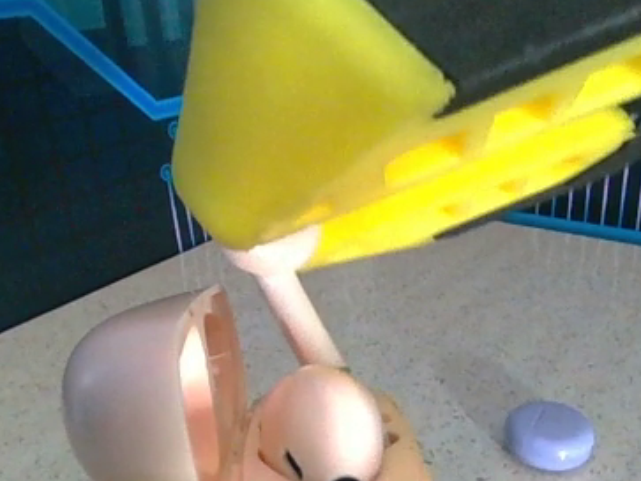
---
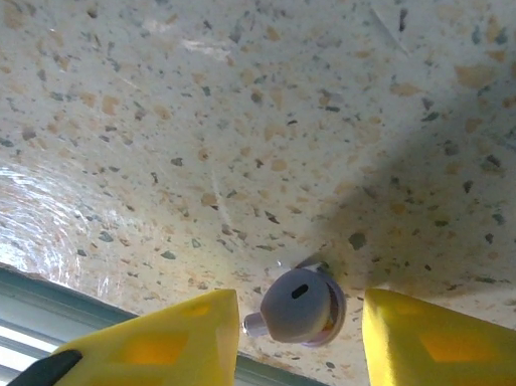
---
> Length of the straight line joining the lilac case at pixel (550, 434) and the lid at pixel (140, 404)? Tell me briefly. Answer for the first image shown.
Roughly 14.0 inches in a straight line.
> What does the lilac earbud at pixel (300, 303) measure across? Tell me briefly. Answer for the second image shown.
0.7 inches
